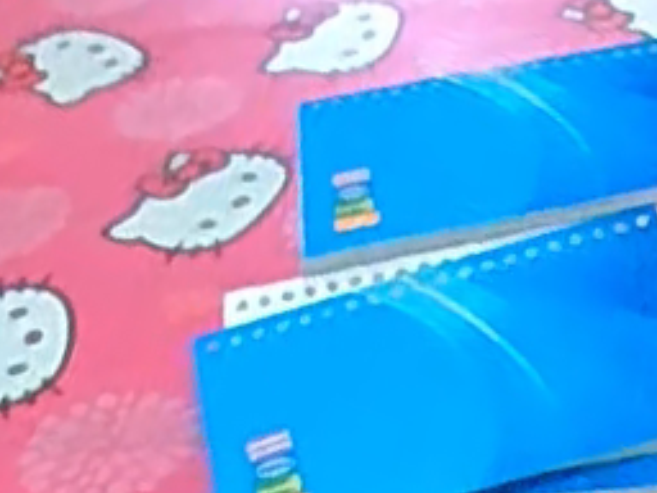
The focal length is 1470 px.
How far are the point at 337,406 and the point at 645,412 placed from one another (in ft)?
0.254

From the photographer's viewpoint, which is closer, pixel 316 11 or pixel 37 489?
pixel 37 489

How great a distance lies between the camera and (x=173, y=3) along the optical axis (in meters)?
0.888

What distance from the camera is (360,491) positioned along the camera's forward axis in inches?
13.83

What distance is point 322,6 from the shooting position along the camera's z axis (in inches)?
33.52

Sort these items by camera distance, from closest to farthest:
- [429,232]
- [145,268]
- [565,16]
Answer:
1. [429,232]
2. [145,268]
3. [565,16]

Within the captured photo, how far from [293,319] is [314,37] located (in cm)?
45.0

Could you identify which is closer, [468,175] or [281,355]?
[281,355]

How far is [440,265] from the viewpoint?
1.323ft

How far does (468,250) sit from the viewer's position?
1.335 ft

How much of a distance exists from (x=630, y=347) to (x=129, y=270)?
35.0 centimetres

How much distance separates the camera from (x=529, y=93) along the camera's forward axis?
17.84 inches

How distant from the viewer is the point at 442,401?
1.208 ft

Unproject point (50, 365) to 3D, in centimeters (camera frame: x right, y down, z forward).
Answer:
(-11.5, 5.0, 63.7)

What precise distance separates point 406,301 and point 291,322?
0.031 meters

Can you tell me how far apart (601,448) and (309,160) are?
0.456 feet

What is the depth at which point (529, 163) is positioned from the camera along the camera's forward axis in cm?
43.0

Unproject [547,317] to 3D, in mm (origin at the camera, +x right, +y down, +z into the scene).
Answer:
(57, 18, 382)

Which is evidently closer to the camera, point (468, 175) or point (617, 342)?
point (617, 342)

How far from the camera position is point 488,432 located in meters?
0.360

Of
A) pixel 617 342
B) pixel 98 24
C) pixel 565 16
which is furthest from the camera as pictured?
pixel 98 24

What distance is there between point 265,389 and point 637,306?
0.098 metres

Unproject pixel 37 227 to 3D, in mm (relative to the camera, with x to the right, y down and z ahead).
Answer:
(-135, -8, 723)
